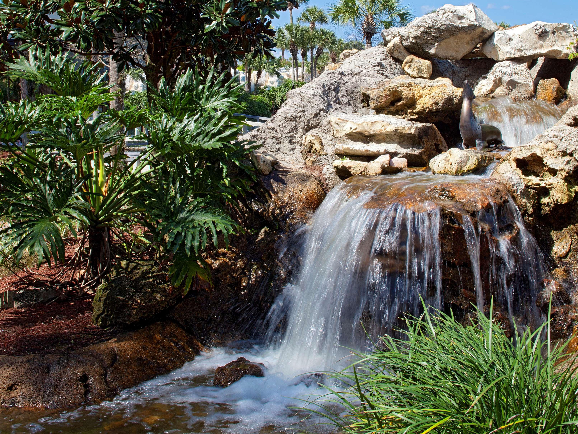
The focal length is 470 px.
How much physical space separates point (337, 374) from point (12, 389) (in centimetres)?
312

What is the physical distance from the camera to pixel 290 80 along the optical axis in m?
47.2

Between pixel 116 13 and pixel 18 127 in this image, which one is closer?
pixel 18 127

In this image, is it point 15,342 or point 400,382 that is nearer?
point 400,382

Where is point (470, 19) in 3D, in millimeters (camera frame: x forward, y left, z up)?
(9464, -3666, 3996)

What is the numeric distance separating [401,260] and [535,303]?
168 cm

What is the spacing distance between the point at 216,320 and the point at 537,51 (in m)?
8.45

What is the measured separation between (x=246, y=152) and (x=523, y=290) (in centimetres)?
364

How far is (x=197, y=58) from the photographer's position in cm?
693

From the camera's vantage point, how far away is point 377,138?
24.6ft

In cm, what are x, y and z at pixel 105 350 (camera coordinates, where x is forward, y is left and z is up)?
(489, 187, -136)

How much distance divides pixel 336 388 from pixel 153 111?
3688mm

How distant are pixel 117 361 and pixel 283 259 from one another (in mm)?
2317

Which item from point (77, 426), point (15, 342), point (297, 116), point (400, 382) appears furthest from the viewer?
point (297, 116)

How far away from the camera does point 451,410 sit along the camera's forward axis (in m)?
2.22

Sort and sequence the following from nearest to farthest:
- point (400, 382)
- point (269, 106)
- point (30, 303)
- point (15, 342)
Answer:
point (400, 382) < point (15, 342) < point (30, 303) < point (269, 106)

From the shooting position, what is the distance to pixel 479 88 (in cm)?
1002

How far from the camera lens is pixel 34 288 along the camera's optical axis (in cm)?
632

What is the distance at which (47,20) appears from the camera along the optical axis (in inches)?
245

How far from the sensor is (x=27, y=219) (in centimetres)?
447

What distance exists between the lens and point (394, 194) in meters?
5.68

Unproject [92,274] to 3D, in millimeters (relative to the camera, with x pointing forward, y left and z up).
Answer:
(6033, 2472, -729)
